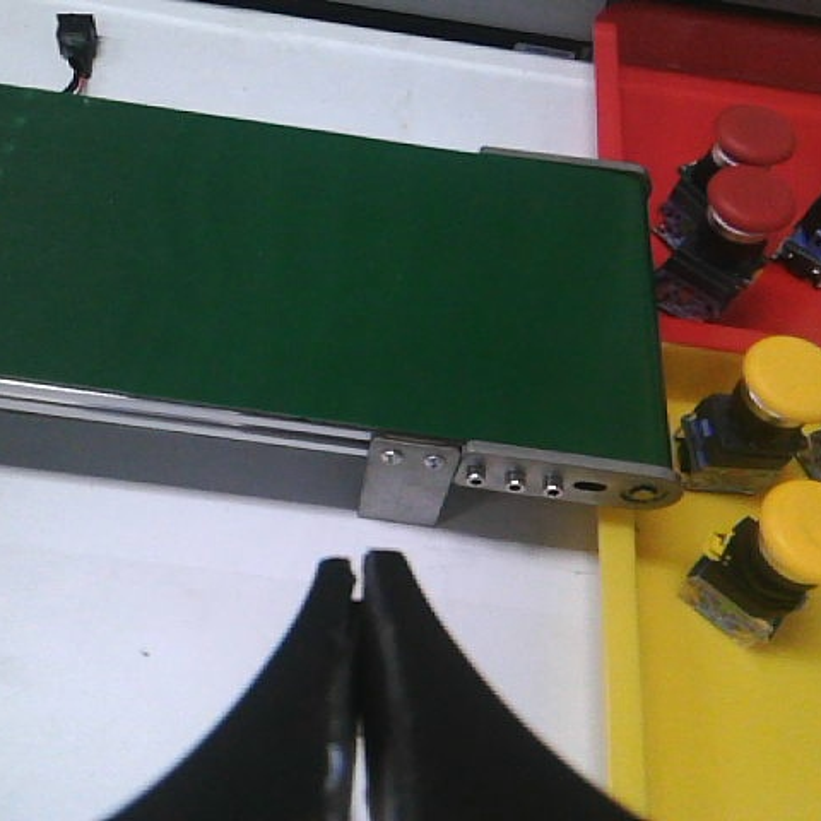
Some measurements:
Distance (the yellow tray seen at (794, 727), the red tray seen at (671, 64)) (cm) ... 39.0
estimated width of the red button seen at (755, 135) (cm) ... 3.5
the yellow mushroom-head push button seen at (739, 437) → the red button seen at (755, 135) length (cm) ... 14.5
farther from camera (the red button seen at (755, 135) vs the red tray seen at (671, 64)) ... red tray
